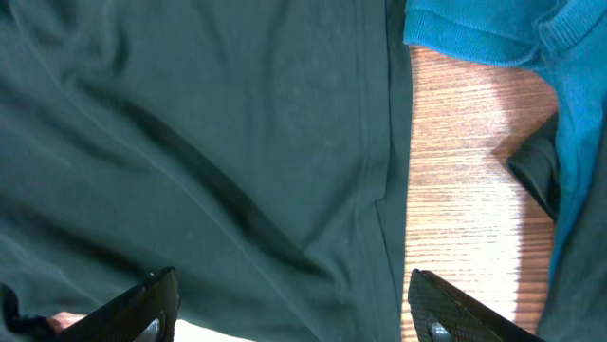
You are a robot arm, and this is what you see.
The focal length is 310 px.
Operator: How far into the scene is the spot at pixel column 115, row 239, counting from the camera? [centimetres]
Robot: The spot at pixel column 115, row 239 sits about 27 centimetres away.
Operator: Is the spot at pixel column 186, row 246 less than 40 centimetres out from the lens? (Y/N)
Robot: Y
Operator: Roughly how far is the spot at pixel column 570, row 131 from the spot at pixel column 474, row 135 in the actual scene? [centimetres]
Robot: Around 5 centimetres, point to point.
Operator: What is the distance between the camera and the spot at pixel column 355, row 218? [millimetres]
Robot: 233 millimetres from the camera.
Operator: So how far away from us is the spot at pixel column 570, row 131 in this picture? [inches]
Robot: About 7 inches from the camera.
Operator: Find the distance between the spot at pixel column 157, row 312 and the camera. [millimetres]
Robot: I'd estimate 79 millimetres.
